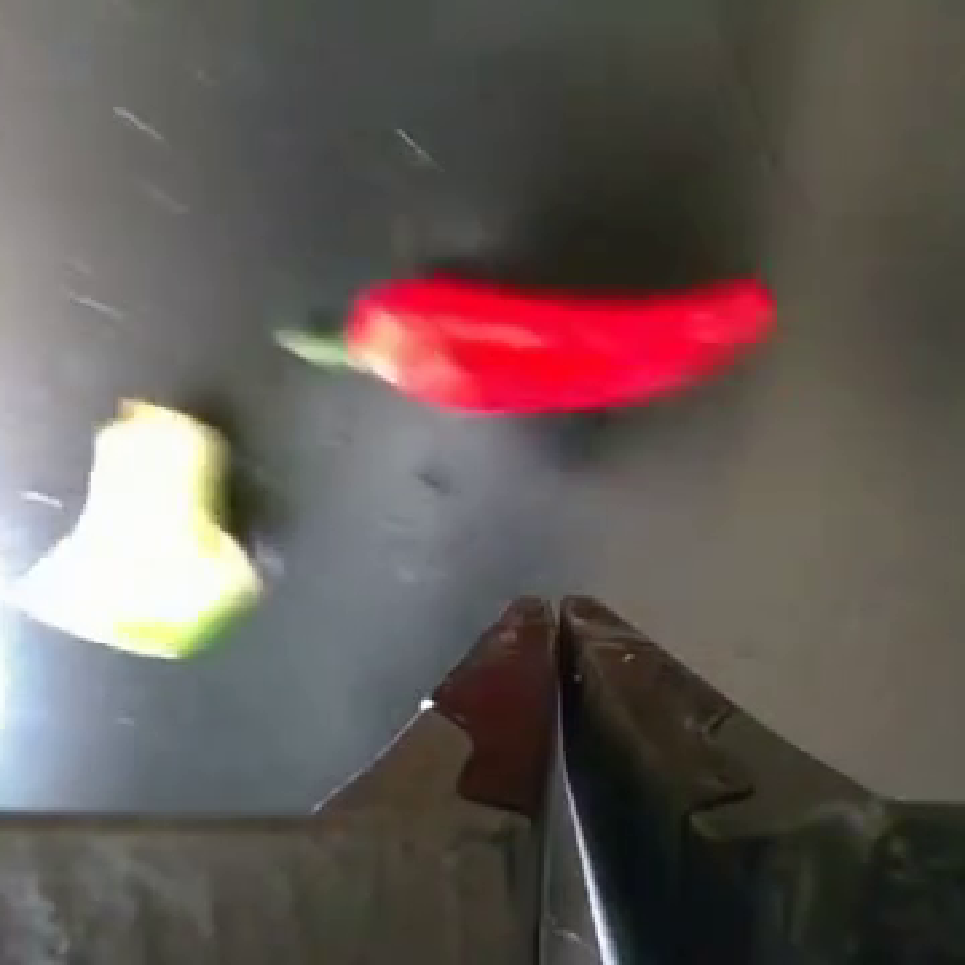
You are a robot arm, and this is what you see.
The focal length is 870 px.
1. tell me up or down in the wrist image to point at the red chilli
Up
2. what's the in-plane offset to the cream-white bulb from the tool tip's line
Left by 6.1 centimeters, up by 0.3 centimeters
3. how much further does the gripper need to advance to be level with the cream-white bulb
2.5 centimeters
